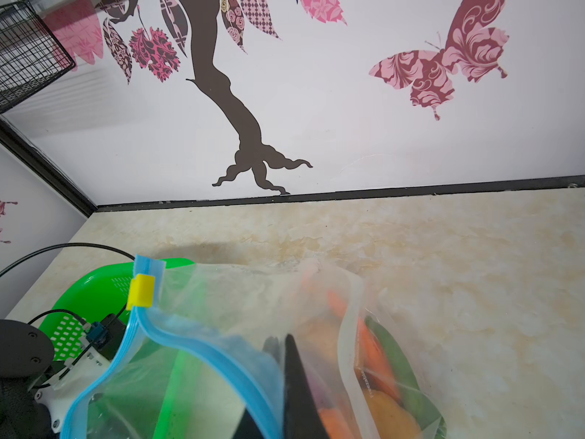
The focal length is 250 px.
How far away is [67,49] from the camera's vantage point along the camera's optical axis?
16.11 inches

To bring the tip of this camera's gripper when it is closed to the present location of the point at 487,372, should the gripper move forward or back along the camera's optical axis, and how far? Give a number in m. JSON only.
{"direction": "forward", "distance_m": 0.199}

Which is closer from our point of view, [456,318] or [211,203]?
[456,318]

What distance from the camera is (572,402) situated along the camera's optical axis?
269 mm

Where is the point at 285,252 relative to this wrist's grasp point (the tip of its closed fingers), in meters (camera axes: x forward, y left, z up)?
(0.359, 0.009, -0.010)

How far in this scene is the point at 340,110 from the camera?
434 millimetres

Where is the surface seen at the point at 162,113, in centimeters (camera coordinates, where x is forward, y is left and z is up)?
(48.4, 26.9, 20.4)

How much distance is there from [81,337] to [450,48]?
695mm

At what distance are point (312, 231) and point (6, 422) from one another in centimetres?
40.5

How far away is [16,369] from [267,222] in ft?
1.26

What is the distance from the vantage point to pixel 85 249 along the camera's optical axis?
23.60 inches

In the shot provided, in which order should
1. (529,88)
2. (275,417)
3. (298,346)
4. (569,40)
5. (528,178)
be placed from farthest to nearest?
(528,178) > (529,88) > (569,40) > (298,346) > (275,417)

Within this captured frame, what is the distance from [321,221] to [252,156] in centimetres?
20.0

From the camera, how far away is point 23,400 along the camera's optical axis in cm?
18.1

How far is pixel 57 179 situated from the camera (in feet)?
2.12

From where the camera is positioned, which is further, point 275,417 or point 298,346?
point 298,346

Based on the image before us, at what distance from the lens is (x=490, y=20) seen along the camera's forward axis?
32.4 centimetres

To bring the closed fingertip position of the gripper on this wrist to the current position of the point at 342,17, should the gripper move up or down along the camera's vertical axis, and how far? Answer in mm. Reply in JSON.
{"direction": "up", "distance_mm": 312}

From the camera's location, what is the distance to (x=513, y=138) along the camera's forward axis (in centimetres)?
42.2

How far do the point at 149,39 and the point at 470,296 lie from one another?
608 mm

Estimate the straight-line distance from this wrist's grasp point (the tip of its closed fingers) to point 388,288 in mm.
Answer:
319

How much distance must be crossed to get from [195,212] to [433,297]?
19.95 inches

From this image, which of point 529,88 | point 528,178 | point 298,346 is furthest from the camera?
point 528,178

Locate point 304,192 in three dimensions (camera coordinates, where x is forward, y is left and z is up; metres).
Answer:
(0.565, -0.026, 0.060)

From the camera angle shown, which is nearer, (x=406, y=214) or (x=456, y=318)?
(x=456, y=318)

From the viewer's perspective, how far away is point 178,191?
633 millimetres

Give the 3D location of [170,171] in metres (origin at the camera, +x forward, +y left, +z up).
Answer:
(0.589, 0.305, 0.111)
